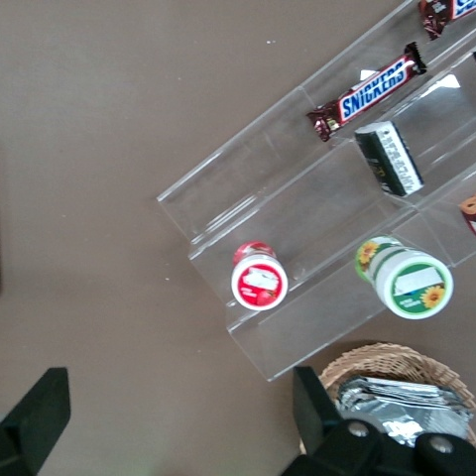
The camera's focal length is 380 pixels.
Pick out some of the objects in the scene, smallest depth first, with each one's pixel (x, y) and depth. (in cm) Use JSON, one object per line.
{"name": "white green sunflower container", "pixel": [414, 284], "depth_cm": 30.7}
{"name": "small black box", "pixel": [388, 156], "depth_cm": 37.6}
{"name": "white red round container", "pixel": [259, 282], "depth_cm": 37.8}
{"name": "Snickers candy bar", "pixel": [329, 117], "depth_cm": 46.2}
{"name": "silver foil package", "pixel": [405, 411], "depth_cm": 49.3}

